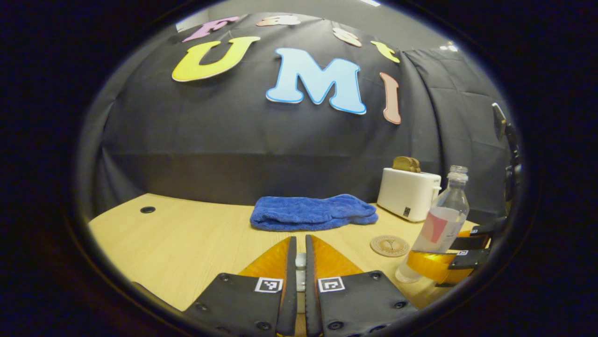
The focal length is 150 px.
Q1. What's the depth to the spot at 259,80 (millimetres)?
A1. 409

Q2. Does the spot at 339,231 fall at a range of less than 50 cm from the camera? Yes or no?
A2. yes

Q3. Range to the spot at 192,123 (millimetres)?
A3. 378

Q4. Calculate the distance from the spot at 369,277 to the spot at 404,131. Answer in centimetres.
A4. 77.9

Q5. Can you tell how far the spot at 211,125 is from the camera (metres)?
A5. 0.398

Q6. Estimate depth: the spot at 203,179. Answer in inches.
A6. 16.7

